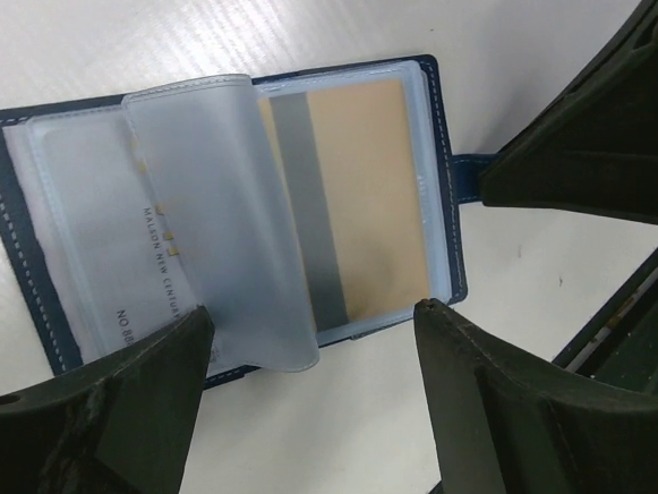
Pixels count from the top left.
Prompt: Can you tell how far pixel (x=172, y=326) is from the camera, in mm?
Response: 126 mm

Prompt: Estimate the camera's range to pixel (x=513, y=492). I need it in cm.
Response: 7.3 cm

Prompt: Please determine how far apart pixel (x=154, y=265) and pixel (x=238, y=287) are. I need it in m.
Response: 0.027 m

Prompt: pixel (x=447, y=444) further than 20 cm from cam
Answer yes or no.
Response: no

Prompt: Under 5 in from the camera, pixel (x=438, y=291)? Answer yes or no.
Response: no

